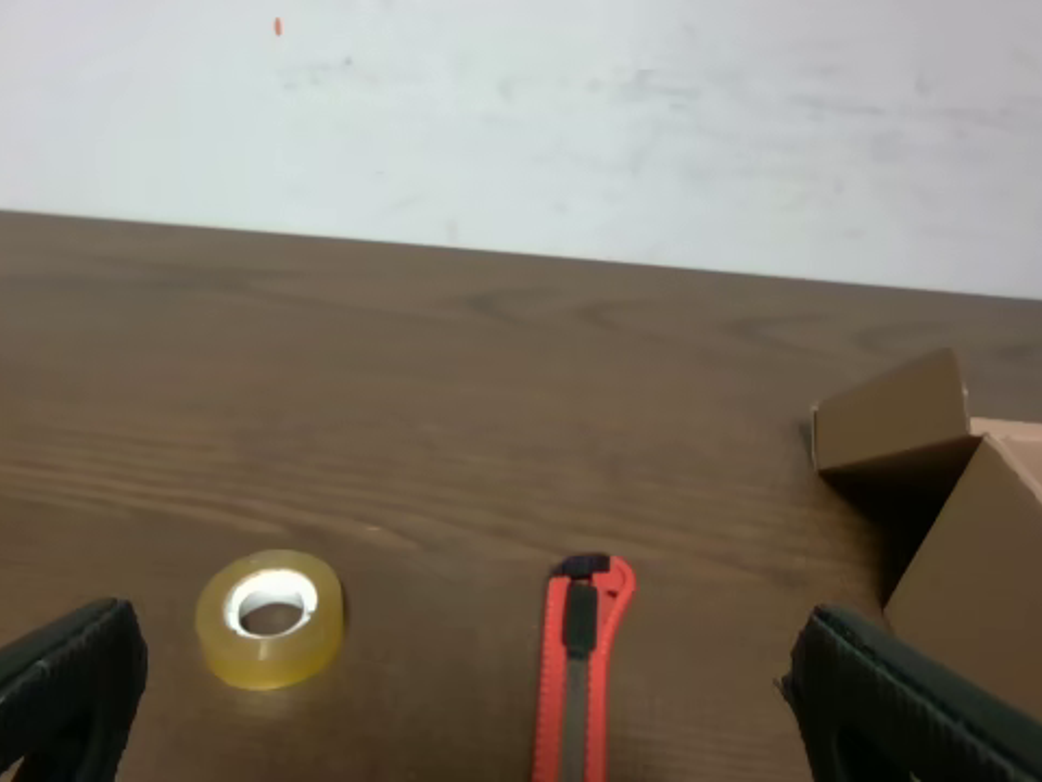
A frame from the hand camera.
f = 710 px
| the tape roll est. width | 5.6 centimeters. |
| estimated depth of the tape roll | 29.0 centimeters. |
